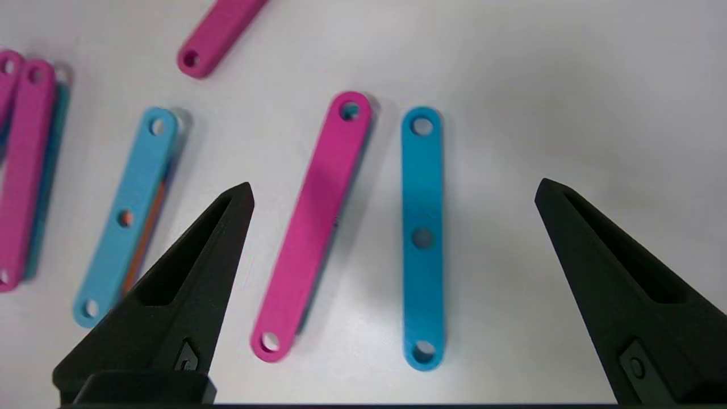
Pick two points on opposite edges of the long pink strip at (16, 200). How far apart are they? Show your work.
True span: about 12.7 cm
Opposite edges: (1, 291), (41, 61)
Span in pixels = sqrt((41 - 1)^2 + (291 - 61)^2) = 233 px
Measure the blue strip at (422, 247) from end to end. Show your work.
True span: about 11.5 cm
Opposite edges: (421, 107), (424, 370)
Span in pixels = sqrt((424 - 421)^2 + (370 - 107)^2) = 263 px
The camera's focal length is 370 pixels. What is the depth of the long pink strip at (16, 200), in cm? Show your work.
Depth = focal length * true span / span in pixels = 370 * 12.7 / 233 = 20.2 cm
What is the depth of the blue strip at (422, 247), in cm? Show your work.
Depth = focal length * true span / span in pixels = 370 * 11.5 / 263 = 16.2 cm
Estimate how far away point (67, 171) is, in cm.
20.8
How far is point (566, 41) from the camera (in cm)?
16.0
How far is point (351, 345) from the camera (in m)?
0.173
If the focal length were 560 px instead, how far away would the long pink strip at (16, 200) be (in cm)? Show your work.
Depth = focal length * true span / span in pixels = 560 * 12.7 / 233 = 30.5 cm
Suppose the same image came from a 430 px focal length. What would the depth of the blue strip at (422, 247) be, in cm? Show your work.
Depth = focal length * true span / span in pixels = 430 * 11.5 / 263 = 18.8 cm
